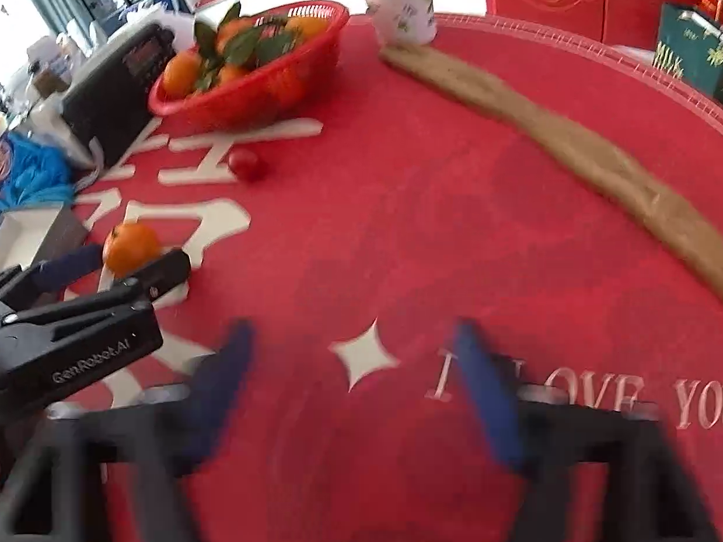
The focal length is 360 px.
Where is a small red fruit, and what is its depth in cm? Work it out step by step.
Pixel: (244, 163)
Edges: (231, 150), (259, 178)
Size in pixels = √((259 - 231)² + (178 - 150)²) = 40 px
Physical size ≈ 2.4 cm
Distance from the camera = focal length · physical size / size in pixels = 360 · 2.4 / 40 = 21.6 cm
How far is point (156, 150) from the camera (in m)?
0.28
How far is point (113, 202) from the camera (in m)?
0.26
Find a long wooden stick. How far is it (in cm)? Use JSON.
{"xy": [584, 152], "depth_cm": 14.9}
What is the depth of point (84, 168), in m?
0.32
